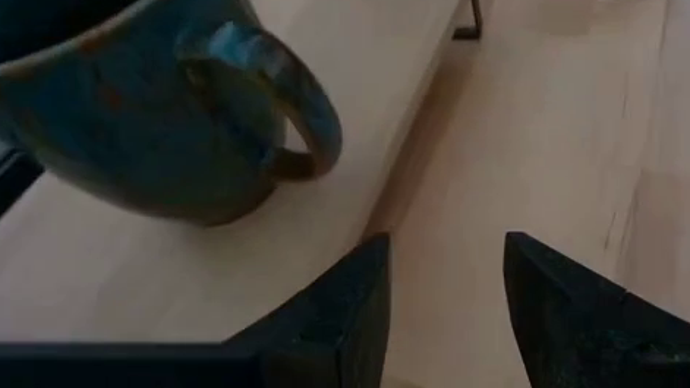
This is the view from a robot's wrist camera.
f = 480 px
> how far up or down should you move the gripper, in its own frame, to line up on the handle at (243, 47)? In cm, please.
4.4 cm up.
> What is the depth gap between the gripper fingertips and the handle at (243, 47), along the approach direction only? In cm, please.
3.7 cm forward.
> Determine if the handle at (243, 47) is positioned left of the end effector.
Yes.
